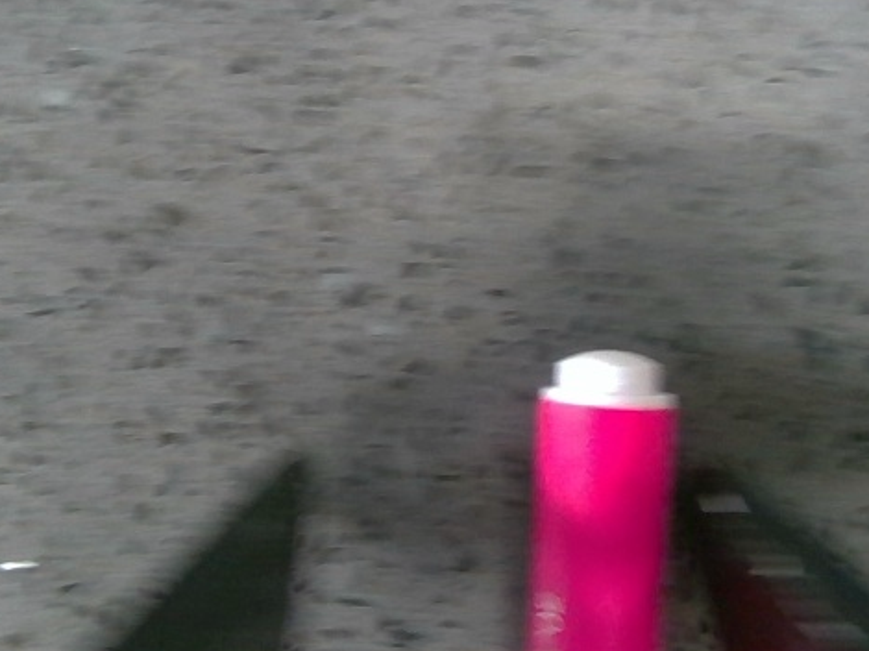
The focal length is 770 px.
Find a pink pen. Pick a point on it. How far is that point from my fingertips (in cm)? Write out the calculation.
Where the fingertips would meet: pixel (492, 476), depth ≈ 10.0 cm
Pink pen: pixel (603, 411), depth ≈ 8.4 cm
Forward = object depth - fingertip depth = 8.4 - 10.0 = -1.6 cm
Right of the fingertips ≈ 1.1 cm
Down from the fingertips ≈ -1.1 cm
Total distance = √(forward² + right² + down²) = √((-1.6)² + 1.1² + (-1.1)²) = 2.2 cm
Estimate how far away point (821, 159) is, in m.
0.093
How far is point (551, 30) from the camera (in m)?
0.097
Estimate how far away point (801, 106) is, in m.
0.093
